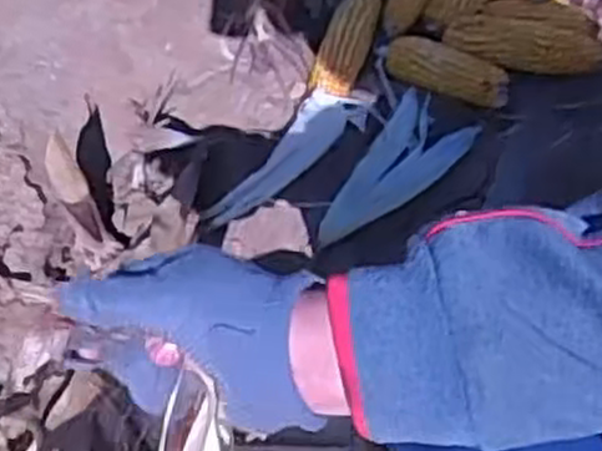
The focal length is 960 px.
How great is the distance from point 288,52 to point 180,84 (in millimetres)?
124

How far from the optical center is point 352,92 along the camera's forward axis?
103.3cm

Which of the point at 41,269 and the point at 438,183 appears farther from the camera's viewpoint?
the point at 438,183

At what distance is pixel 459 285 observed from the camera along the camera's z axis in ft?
1.255

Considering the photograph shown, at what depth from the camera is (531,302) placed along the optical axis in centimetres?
37.1

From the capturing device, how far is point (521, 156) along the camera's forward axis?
3.261 feet

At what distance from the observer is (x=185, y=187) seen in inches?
37.94

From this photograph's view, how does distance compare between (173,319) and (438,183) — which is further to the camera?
(438,183)

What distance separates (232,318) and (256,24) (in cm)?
65.4

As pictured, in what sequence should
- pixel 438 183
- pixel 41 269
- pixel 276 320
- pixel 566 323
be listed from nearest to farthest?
1. pixel 566 323
2. pixel 276 320
3. pixel 41 269
4. pixel 438 183

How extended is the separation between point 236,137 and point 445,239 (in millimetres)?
658

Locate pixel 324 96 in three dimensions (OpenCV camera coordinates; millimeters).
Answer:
(26, -133, 1004)

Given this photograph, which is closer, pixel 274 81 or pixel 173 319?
pixel 173 319

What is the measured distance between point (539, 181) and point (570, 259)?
0.619m

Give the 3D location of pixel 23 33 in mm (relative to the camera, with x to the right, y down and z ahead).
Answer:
(-282, -195, 1013)

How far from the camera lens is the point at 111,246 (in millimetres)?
895

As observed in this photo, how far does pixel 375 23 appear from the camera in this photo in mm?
1091

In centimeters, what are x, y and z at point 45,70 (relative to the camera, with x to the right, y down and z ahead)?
(-25.5, -15.5, 99.4)

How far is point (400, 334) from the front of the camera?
38.3 cm

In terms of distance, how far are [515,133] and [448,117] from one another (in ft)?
0.248

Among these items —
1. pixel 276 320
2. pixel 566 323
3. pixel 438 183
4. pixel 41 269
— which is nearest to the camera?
pixel 566 323

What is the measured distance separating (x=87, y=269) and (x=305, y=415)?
507mm

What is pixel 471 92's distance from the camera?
3.389 feet
